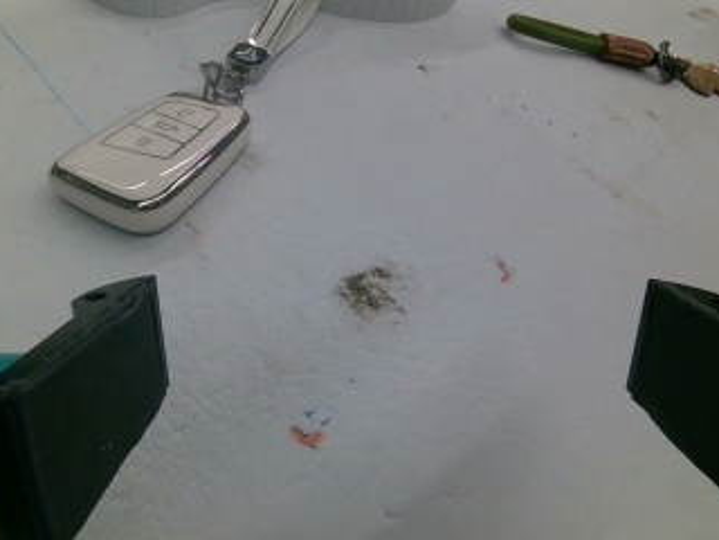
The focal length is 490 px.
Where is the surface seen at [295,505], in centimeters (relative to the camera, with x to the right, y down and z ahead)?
(-1.6, 5.9, 12.2)

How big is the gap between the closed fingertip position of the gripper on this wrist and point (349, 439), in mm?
46

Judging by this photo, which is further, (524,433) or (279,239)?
(279,239)

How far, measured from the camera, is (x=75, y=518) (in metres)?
0.061

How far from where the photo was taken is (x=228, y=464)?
0.409 feet

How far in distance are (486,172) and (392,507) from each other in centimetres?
15.3

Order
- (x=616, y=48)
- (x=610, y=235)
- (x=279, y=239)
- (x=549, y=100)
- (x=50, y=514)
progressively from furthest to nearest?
(x=616, y=48) > (x=549, y=100) > (x=610, y=235) > (x=279, y=239) > (x=50, y=514)

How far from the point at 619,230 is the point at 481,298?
89 mm

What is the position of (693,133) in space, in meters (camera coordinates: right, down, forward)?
(0.201, -0.082, 0.297)

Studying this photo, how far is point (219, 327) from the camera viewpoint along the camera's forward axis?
147 millimetres

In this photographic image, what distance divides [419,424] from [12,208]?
146 mm

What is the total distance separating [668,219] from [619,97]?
4.25 inches

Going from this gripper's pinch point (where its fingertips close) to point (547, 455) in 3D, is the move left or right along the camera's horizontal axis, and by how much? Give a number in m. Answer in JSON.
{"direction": "right", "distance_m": 0.049}

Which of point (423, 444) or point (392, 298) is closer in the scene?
point (423, 444)

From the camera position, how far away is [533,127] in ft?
0.846

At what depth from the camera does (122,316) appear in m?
0.073

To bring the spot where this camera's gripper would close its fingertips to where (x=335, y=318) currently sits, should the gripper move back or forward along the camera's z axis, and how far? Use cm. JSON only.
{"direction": "forward", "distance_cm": 4.5}

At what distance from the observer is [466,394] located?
15.3cm

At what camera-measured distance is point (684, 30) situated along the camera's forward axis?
16.25 inches

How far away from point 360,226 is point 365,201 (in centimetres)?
1.4

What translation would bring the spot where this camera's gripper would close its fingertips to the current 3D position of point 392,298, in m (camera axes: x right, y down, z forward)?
(0.004, 0.002, 0.055)

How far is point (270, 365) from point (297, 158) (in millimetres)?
94

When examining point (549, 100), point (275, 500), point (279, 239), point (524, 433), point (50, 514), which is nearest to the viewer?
point (50, 514)

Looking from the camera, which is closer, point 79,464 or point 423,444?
point 79,464

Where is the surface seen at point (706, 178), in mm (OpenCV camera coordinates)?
(188, -49, 267)

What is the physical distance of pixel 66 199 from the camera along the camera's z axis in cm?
16.1

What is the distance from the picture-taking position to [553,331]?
176mm
